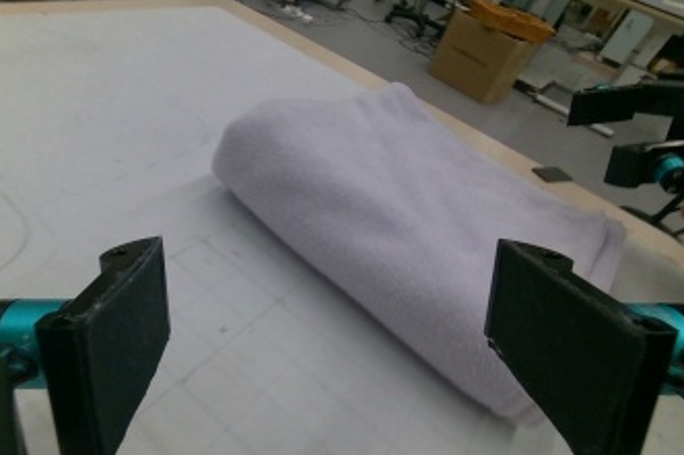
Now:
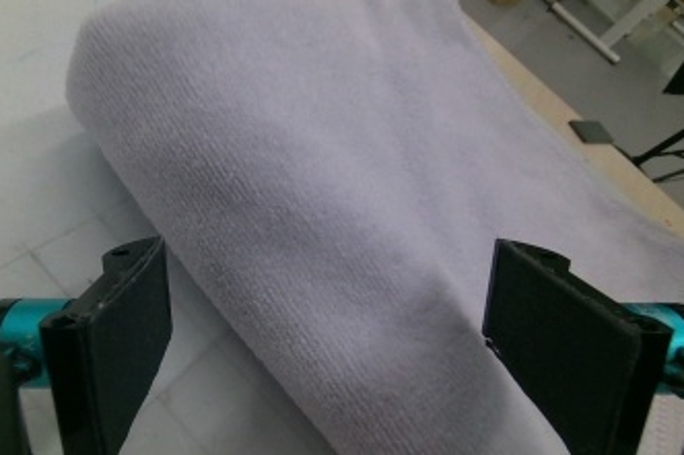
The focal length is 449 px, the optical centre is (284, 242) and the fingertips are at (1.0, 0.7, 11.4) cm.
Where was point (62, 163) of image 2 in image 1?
[209, 201]
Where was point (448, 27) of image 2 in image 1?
[413, 112]
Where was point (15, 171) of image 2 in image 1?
[188, 206]
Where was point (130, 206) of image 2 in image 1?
[247, 219]
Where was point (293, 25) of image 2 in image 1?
[322, 117]
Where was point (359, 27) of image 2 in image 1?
[356, 116]
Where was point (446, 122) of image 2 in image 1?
[417, 160]
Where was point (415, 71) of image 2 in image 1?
[393, 134]
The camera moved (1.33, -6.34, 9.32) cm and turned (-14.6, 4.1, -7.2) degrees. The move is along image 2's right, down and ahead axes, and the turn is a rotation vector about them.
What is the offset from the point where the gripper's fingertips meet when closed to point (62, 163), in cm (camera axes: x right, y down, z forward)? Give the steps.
In image 1: (209, 201)
Lens distortion: small
Without the rotation = (209, 201) rotated by (14.6, -4.1, 7.2) degrees = (183, 67)
Shift in x = 183 - 62 = 121 px
Pixels from centre = 183 - 284 = -101 px
Depth = (focal length * move right - pixels from centre * move ahead) / shift = (449 * 1.33 - (-101) * 9.32) / 121 = (597.17 - (-941.32)) / 121 = 1538.49 / 121 = 12.7 cm
Right of the camera = (x - centre x) * depth / focal length = (62 - 284) * 12.7 / 449 = -6.3 cm
Down from the camera = (y - centre y) * depth / focal length = (163 - 242) * 12.7 / 449 = -2.2 cm
Offset = (right, down, depth) - fingertips = (-6.3, -2.2, 12.7) - (1.0, 0.7, 11.4) = (-7.3, -2.9, 1.3) cm
Between the fingers? no
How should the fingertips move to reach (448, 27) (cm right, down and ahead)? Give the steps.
In image 1: (413, 112)
Lens distortion: small
Without the rotation = (413, 112) rotated by (14.6, -4.1, 7.2) degrees = (415, -3)
Shift in x = 415 - 448 = -33 px
Pixels from centre = 415 - 284 = 131 px
Depth = (focal length * move right - pixels from centre * move ahead) / shift = (449 * 1.33 - 131 * 9.32) / (-33) = (597.17 - 1220.92) / (-33) = -623.75 / (-33) = 18.9 cm
Right of the camera = (x - centre x) * depth / focal length = (448 - 284) * 18.9 / 449 = 6.9 cm
Down from the camera = (y - centre y) * depth / focal length = (27 - 242) * 18.9 / 449 = -9.1 cm
Offset = (right, down, depth) - fingertips = (6.9, -9.1, 18.9) - (1.0, 0.7, 11.4) = (5.9, -9.8, 7.5) cm
Between the fingers? no
